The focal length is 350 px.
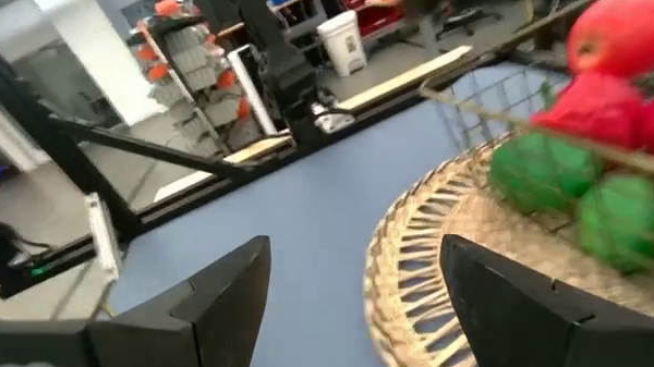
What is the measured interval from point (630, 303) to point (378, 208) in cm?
23.2

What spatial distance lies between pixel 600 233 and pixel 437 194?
16.2 cm

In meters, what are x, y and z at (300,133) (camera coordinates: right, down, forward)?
(-0.046, -0.085, 0.598)

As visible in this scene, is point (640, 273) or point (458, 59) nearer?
point (640, 273)

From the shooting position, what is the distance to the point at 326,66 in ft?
12.927

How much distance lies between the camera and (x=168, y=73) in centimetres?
220.8

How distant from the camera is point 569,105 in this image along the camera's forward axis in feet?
0.915

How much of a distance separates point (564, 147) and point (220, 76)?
2.526m

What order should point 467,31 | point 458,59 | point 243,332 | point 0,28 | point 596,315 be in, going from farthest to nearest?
point 0,28 → point 467,31 → point 458,59 → point 243,332 → point 596,315

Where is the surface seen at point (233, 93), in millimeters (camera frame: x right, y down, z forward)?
(-692, -670, 2600)

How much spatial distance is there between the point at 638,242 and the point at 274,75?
0.468m

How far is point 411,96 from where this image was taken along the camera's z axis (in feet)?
1.958

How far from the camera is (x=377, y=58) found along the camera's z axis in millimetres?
3856

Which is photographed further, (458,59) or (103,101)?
(103,101)

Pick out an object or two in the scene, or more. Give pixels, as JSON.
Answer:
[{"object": "basket", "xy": [472, 105]}]

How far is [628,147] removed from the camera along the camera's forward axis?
261 millimetres

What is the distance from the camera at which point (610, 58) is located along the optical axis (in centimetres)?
28.7

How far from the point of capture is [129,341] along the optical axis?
0.041m
